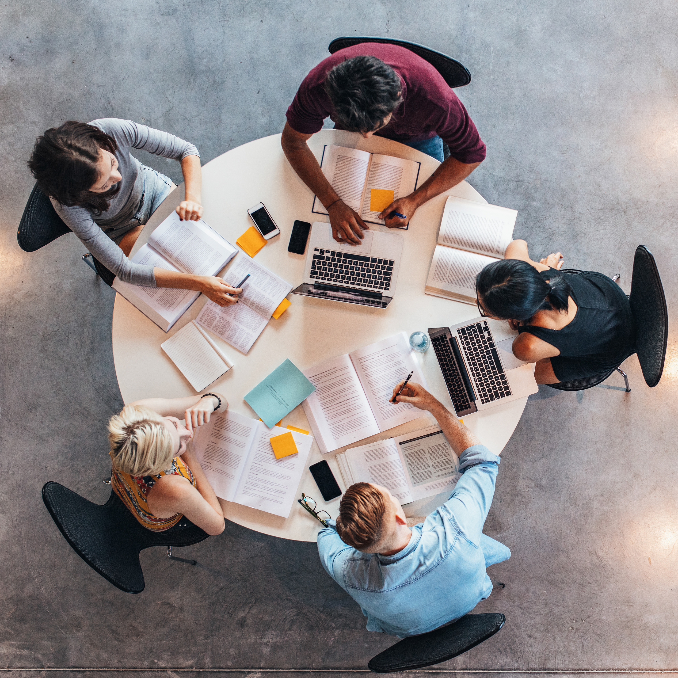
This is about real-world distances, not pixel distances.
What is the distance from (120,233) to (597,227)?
2681 millimetres

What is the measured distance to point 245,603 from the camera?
2598 millimetres

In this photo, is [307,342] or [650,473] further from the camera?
[650,473]

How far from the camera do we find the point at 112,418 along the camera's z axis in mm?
1603

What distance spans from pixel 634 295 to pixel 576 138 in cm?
142

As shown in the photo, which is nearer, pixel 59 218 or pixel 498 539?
pixel 59 218

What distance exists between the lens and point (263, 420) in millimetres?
1824

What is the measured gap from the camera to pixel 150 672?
255 centimetres

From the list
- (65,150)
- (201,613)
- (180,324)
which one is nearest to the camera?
(65,150)

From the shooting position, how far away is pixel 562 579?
263 cm

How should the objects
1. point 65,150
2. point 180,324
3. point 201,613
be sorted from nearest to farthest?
point 65,150 < point 180,324 < point 201,613

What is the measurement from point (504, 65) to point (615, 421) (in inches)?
88.7

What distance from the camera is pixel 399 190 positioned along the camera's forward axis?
188 cm

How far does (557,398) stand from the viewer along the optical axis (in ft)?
8.84

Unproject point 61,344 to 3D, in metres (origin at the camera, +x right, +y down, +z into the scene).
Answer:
(-1.66, 0.03, 2.71)

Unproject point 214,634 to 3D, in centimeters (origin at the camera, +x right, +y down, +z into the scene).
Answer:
(-71, 169, 258)

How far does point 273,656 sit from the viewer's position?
257cm

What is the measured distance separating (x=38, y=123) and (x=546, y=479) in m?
3.74

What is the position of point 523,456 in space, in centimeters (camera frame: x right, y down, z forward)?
(109, 70, 268)

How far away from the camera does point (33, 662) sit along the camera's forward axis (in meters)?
2.57

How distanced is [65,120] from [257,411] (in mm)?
2312

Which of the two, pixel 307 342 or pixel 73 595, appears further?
pixel 73 595

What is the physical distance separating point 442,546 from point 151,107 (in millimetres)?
2879
